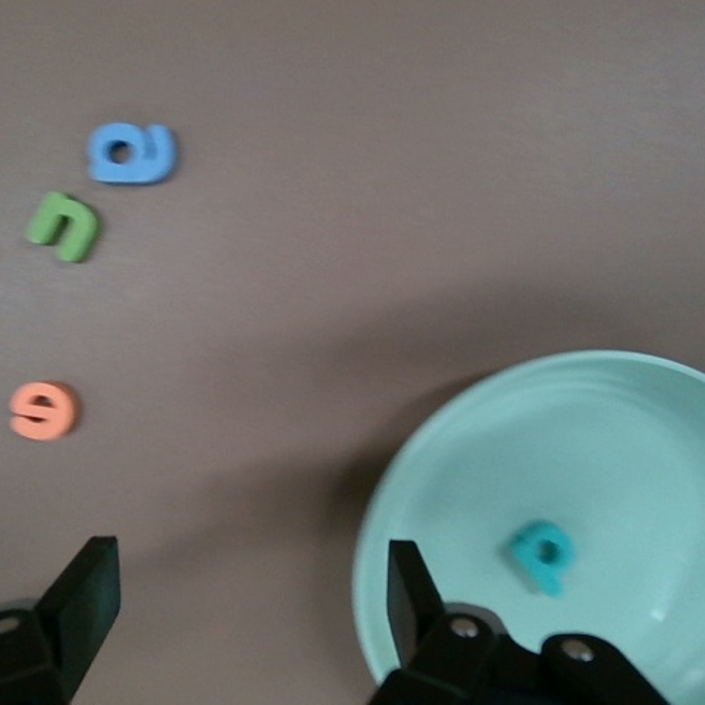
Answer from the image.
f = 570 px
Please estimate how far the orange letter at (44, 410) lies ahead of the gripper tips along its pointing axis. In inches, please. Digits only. 3.4
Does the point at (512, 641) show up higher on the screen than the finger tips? no
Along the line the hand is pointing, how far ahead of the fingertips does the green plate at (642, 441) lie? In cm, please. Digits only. 9.2
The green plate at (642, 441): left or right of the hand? right
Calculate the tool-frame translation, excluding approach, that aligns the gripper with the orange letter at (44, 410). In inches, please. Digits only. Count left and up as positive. (3.8, 1.0)
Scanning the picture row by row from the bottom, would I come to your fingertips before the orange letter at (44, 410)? yes
